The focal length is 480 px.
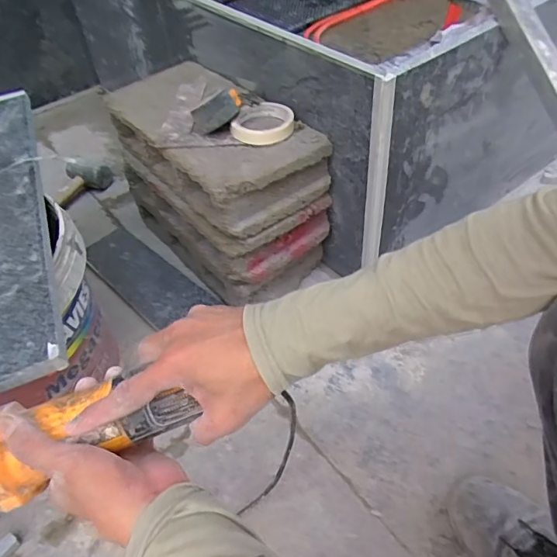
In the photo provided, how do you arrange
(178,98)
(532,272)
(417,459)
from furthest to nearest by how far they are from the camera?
(178,98) → (417,459) → (532,272)

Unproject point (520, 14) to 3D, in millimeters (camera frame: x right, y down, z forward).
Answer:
(326, -355, 639)

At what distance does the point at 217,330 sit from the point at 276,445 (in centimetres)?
40.3

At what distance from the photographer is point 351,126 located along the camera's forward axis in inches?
26.22

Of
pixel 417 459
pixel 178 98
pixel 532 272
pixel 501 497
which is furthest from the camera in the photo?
pixel 178 98

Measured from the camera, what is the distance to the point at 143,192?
935mm

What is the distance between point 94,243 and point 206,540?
0.82 m

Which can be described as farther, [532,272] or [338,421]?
[338,421]

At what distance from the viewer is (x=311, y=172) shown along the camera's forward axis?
73.4 centimetres

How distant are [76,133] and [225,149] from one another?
2.704 feet

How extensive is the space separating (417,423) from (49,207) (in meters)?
0.59

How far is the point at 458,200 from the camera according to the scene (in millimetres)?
893

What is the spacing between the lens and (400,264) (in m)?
0.34

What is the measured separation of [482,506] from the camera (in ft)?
1.86

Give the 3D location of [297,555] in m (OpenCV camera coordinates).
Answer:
(0.024, 0.351, 0.602)

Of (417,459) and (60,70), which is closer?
(417,459)

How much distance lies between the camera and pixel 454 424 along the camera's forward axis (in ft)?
2.32

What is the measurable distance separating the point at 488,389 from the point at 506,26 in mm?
530

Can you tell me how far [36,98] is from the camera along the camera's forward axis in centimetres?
145.0

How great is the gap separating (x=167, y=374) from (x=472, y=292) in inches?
8.83

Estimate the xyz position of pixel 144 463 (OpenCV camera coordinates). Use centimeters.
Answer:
(-10.6, 14.7, 37.7)

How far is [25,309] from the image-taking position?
0.45 m

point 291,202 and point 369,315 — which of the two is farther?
point 291,202
